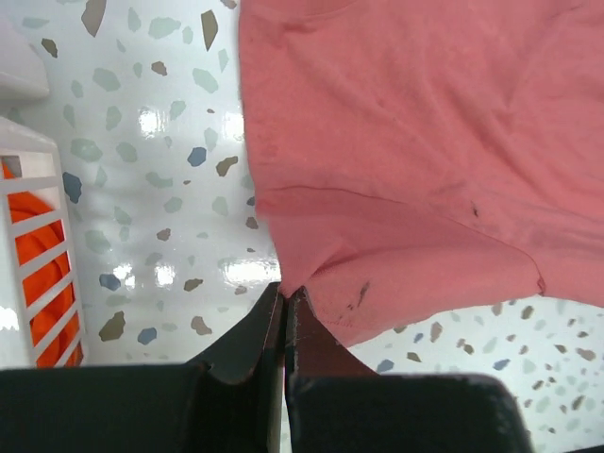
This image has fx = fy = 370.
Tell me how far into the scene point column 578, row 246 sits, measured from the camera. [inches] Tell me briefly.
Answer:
In this image, the depth of point column 578, row 246 is roughly 14.1 inches.
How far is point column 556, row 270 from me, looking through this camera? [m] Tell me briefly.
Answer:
Looking through the camera, point column 556, row 270 is about 0.348 metres away.
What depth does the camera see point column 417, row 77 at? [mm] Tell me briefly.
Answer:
Point column 417, row 77 is at a depth of 297 millimetres.
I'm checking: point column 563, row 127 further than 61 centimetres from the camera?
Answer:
No.
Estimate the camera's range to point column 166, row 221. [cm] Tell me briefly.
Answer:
Relative to the camera, point column 166, row 221 sits at a depth of 27.6 centimetres.
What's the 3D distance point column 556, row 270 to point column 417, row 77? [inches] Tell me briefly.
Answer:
The real-world distance between point column 556, row 270 and point column 417, row 77 is approximately 8.9 inches.
